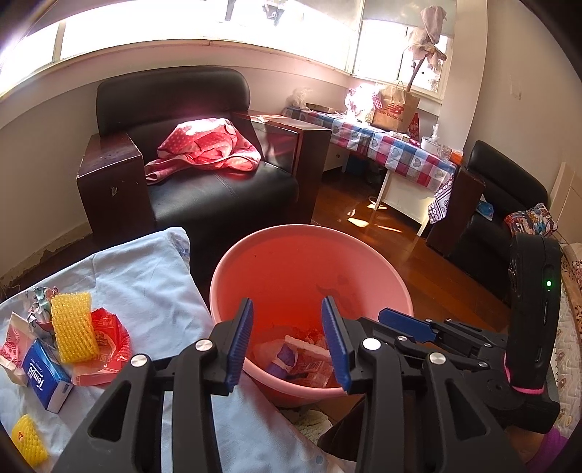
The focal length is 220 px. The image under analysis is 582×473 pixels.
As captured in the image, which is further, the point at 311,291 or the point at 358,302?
the point at 311,291

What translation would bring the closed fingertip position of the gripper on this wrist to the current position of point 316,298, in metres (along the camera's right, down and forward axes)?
(0.048, 0.055, 0.250)

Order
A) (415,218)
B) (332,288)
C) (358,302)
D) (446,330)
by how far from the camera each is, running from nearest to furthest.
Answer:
(446,330) → (358,302) → (332,288) → (415,218)

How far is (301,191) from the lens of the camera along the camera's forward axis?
923mm

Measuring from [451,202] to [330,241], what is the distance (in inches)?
44.42

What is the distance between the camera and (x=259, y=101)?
1.339 metres

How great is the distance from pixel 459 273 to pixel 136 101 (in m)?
1.930

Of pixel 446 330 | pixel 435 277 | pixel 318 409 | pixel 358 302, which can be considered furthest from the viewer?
pixel 435 277

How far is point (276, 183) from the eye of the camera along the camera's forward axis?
80.7cm

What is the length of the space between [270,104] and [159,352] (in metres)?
1.708

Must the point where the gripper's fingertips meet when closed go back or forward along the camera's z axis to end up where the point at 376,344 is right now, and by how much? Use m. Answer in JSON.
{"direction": "back", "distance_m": 0.055}

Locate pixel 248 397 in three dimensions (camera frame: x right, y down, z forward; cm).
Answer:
(-3.4, 12.9, 15.9)

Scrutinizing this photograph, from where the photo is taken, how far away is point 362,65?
160.4 cm

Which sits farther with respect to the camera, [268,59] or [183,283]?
[268,59]

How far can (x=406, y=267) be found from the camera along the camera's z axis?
107.3cm

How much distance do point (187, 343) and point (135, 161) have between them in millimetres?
449

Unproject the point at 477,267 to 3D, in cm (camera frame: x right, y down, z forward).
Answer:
(115.2, 12.2, 100.7)

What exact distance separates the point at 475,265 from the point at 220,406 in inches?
58.14

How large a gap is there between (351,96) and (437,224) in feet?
3.633

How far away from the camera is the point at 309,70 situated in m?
1.373

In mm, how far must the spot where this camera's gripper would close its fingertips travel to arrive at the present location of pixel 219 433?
139

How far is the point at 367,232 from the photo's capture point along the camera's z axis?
1.257 m

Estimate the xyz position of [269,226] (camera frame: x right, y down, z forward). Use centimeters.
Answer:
(-7.4, -8.1, 86.3)

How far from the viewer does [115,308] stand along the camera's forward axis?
0.673ft

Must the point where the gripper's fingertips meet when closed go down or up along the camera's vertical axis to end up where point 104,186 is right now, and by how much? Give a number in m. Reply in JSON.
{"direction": "up", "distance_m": 0.176}

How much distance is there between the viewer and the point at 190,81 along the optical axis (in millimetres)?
770

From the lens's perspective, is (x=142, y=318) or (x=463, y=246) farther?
(x=463, y=246)
